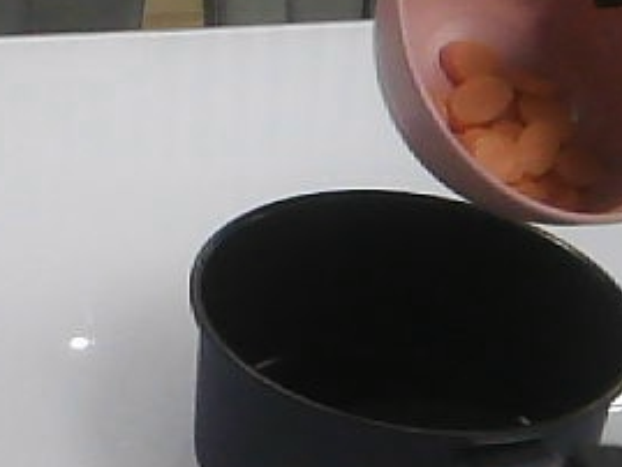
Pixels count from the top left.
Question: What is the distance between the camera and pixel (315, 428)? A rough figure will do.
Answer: 39 centimeters

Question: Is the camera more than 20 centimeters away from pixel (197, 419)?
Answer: Yep

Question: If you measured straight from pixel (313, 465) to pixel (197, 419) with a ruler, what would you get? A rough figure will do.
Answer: 8 centimeters

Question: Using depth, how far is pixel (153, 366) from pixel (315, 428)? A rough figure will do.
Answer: 17 centimeters

